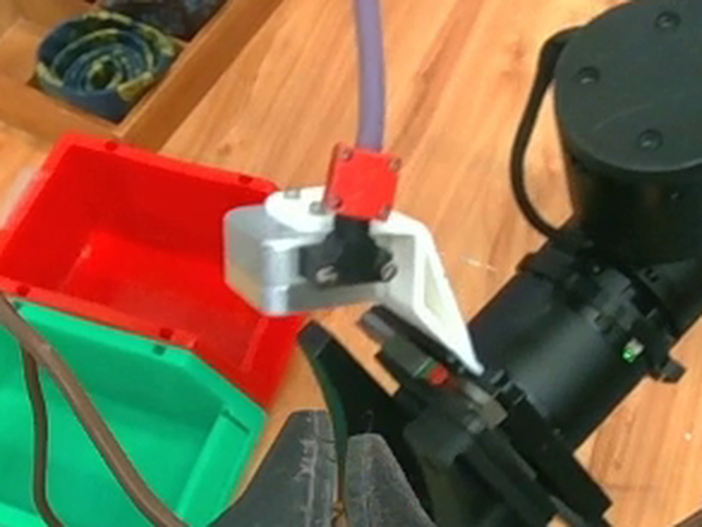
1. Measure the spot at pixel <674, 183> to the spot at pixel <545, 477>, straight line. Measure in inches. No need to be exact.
4
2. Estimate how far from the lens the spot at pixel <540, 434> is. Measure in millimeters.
318
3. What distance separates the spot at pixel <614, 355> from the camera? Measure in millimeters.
331
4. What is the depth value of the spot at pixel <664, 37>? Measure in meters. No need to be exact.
0.29
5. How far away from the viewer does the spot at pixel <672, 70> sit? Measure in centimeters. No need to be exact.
28
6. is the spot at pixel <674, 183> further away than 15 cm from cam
Yes.
